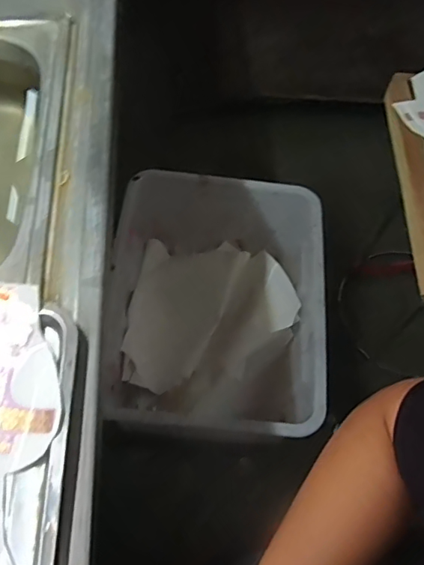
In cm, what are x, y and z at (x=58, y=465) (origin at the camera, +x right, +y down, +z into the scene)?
(-12.1, 14.5, 38.7)

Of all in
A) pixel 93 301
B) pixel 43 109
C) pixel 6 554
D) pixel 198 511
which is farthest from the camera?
pixel 198 511

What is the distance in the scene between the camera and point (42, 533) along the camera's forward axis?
365 millimetres

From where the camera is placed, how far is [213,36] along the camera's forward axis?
5.776 ft

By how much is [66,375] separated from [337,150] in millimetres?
1475

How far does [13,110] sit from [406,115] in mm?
676

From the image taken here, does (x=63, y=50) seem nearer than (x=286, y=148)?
Yes

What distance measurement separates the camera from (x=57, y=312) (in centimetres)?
45.8

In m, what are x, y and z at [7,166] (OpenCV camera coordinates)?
(-0.291, -0.164, 0.721)

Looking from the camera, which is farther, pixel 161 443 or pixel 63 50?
pixel 161 443

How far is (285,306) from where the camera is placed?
1063 mm

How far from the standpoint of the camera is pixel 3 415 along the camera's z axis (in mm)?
419

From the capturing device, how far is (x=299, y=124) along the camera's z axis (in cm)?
170.6

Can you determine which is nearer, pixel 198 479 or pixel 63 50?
pixel 63 50

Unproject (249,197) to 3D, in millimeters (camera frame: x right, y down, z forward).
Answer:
(89, -198, 1174)

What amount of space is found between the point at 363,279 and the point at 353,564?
3.360 ft

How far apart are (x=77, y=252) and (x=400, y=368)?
918 mm

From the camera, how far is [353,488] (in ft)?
1.10

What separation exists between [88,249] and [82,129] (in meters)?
0.17

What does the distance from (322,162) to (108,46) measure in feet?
3.82

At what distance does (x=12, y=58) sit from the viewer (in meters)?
0.71

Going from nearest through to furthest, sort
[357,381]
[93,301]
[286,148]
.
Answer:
[93,301]
[357,381]
[286,148]

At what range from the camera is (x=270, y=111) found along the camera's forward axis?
1736 millimetres
